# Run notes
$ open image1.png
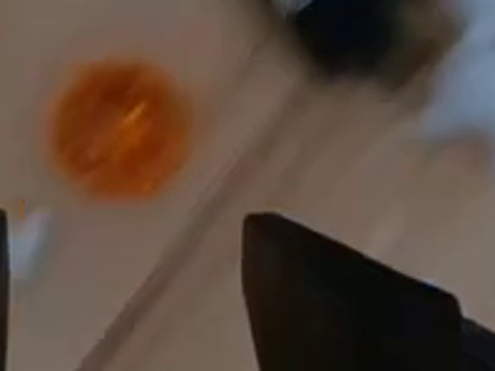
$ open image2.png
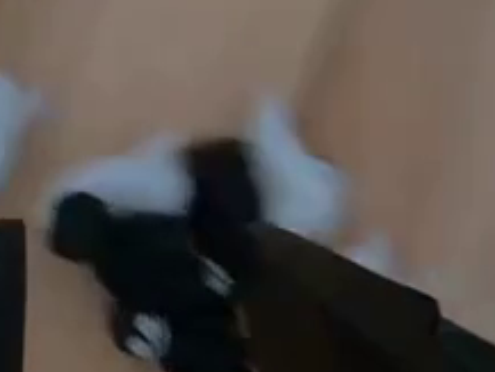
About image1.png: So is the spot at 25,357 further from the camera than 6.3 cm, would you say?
yes
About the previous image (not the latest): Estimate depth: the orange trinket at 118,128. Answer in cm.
about 13.4 cm
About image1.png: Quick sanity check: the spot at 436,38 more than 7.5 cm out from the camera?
yes
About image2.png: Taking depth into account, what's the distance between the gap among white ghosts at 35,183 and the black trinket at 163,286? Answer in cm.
about 3.4 cm
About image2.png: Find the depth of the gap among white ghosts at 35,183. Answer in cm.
about 15.1 cm
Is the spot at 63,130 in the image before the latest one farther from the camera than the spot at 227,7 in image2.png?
no
